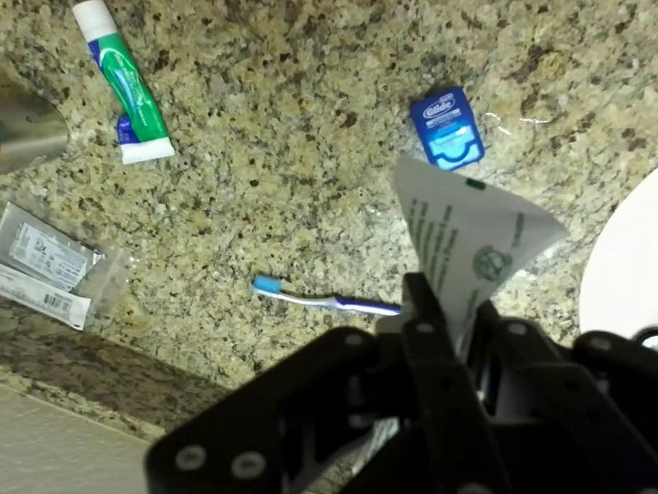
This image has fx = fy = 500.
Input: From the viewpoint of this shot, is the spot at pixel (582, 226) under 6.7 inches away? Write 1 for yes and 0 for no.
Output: 0
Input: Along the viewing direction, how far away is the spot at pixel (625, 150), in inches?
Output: 14.6
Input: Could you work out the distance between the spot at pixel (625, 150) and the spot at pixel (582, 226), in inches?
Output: 2.5
